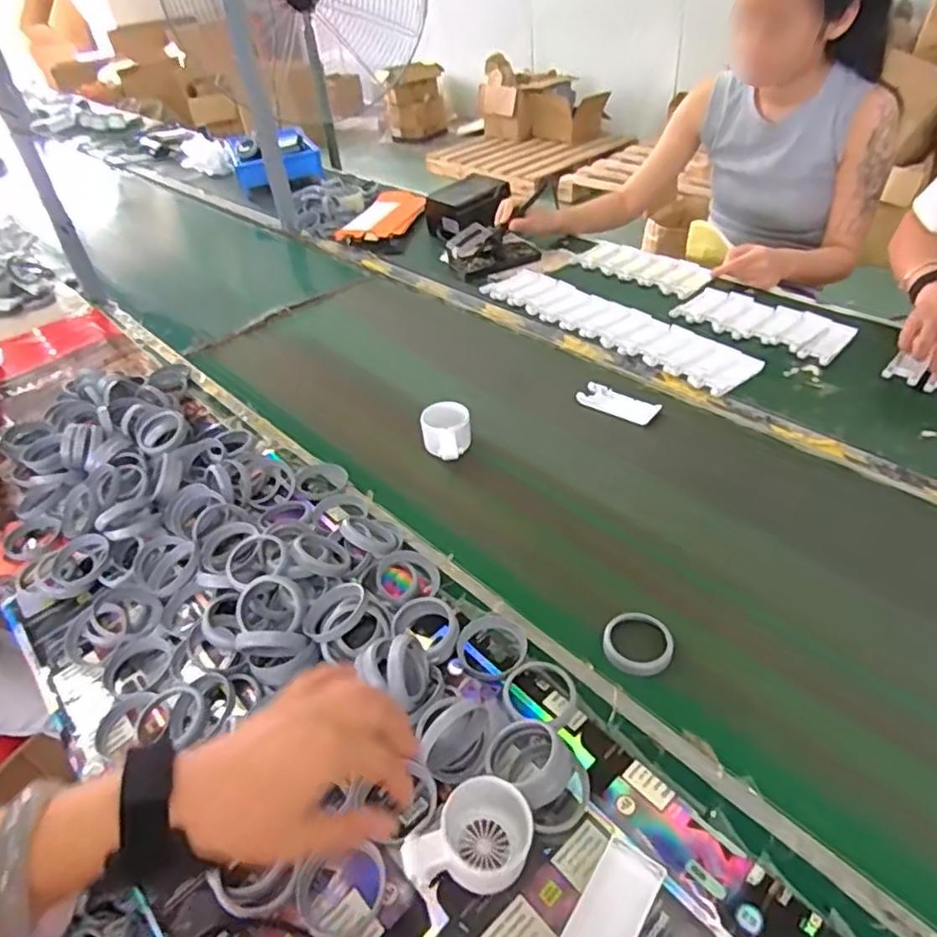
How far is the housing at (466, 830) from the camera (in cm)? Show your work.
Edges: (402, 843), (532, 843)
Real size ≈ 8.5 cm
Size in the image = 532 - 402 = 130 px
Focal length ≈ 650 px
Distance = focal length * real size / size in the image = 650 * 8.5 / 130 = 42.5 cm
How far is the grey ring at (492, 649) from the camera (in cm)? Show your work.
Edges: (456, 648), (528, 648)
Real size ≈ 6.1 cm
Size in the image = 528 - 456 = 72 px
Distance = focal length * real size / size in the image = 650 * 6.1 / 72 = 55.1 cm
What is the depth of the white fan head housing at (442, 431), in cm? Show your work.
Edges: (445, 401), (445, 461)
Real size ≈ 7.4 cm
Size in the image = 461 - 401 = 60 px
Distance = focal length * real size / size in the image = 650 * 7.4 / 60 = 80.2 cm
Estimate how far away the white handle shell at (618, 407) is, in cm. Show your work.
Edges: (579, 391), (655, 417)
Real size ≈ 10.7 cm
Size in the image = sqrt((655 - 579)^2 + (417 - 391)^2) = 80 px
Distance = focal length * real size / size in the image = 650 * 10.7 / 80 = 86.9 cm
